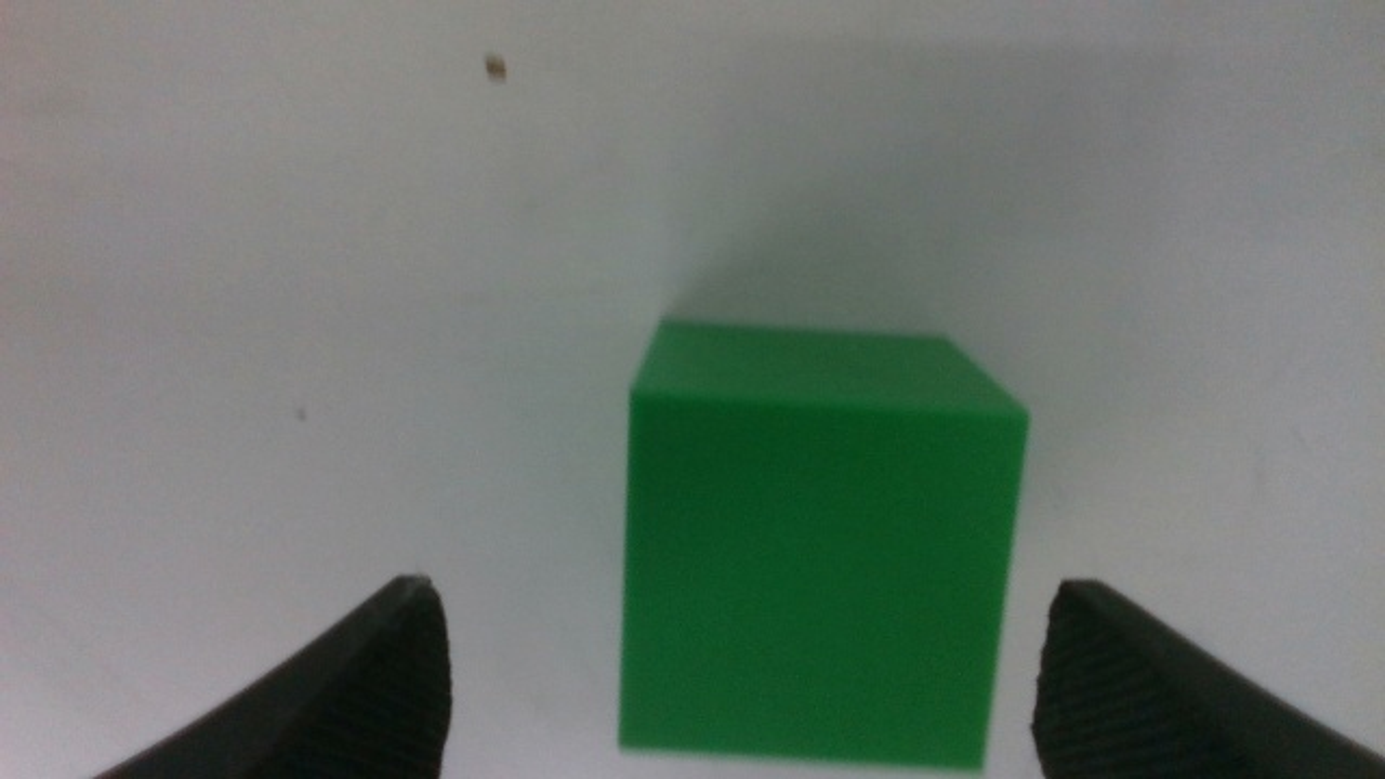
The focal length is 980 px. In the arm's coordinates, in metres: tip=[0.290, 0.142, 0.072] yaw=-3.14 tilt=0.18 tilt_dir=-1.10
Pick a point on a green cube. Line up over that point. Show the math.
Green cube: pixel (823, 539)
Spot straight below the gripper: (749, 626)
Error right in the picture ≈ 0.009 m
Error up in the picture ≈ 0.011 m
Picture right, in the arm's axes = (cos(yaw), sin(yaw)) = (cos(-3.14), sin(-3.14)) = (-1.000, -0.002)
Picture up, in the arm's axes = (-sin(yaw), cos(yaw)) = (0.002, -1.000)
Move = error right × picture right + error up × picture up = 0.009 × (-1.000, -0.002) + 0.011 × (0.002, -1.000) = (-0.009, -0.011) m
Target = tip + move = (0.290, 0.142) + (-0.009, -0.011) = (0.281, 0.131) m
Distance to move = √((-0.009)² + (-0.011)²) = 0.014 m
Lined up to begin with (within 0.02 m)? 0.014 < 0.02, so yes
